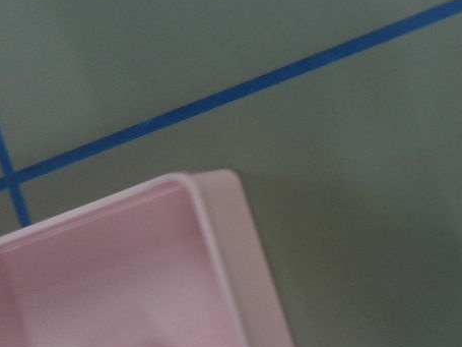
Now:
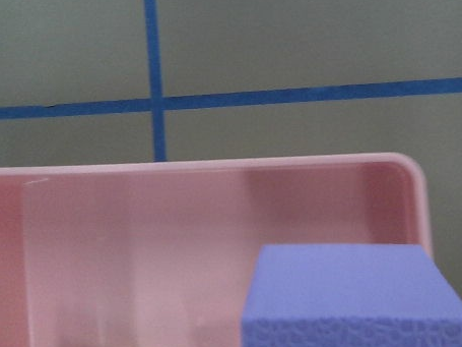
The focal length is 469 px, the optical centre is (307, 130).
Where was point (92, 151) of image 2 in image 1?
out of view
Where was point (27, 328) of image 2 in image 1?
out of view
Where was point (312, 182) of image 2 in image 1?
hidden
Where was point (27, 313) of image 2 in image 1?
out of view
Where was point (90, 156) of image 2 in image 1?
out of view
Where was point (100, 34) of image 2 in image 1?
out of view
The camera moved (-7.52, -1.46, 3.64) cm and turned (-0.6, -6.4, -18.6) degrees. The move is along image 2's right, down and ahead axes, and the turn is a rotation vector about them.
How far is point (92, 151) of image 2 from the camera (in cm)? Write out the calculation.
Same point in image 1: out of view, so can't triangulate
Depth by eye ≈ 36.0 cm
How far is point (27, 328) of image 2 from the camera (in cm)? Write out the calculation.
Same point in image 1: out of view, so can't triangulate
Depth by eye ≈ 36.6 cm
